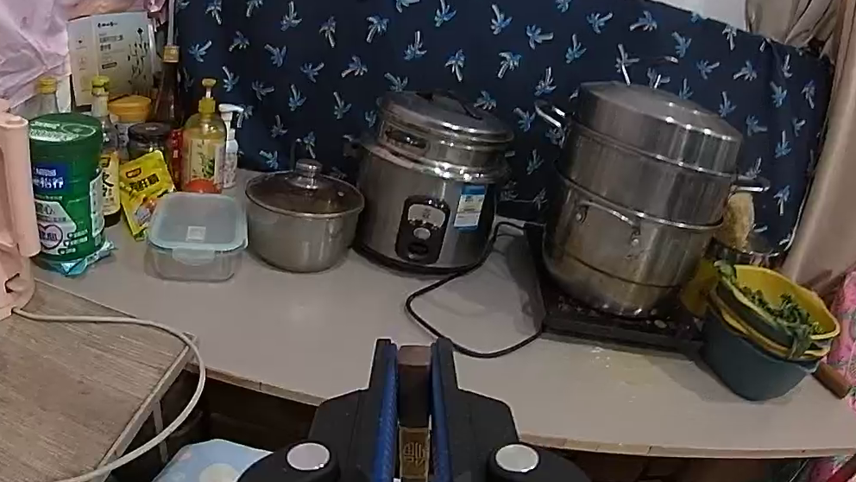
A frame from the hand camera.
- How wide is the small pot near [304, 213], so I know how far to open the claw? Use cm. Roughly is fine.
- Close to 17 centimeters.
- What is the distance between the dish bin near [198, 233] and the rice cooker near [433, 171], measured point to point? Use cm. Roughly is fine.
- Roughly 36 centimeters.
- closest to cam between the blue patterned cloth near [304, 30] and the rice cooker near [433, 171]?
- The rice cooker, I think.
- how far is the small pot near [304, 213] from the blue patterned cloth near [304, 30] in real life
Use cm. Roughly is fine.
- Close to 45 centimeters.
